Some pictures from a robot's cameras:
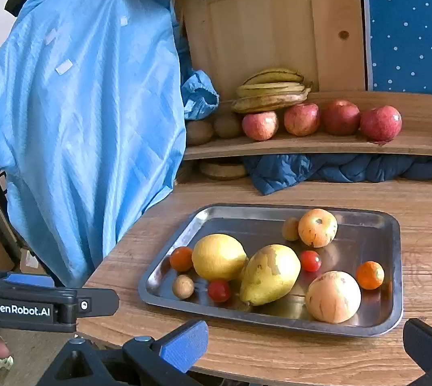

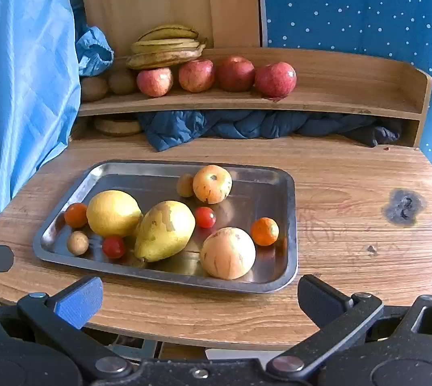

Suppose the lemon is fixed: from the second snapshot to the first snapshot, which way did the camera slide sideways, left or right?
left
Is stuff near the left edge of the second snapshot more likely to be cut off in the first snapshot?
no
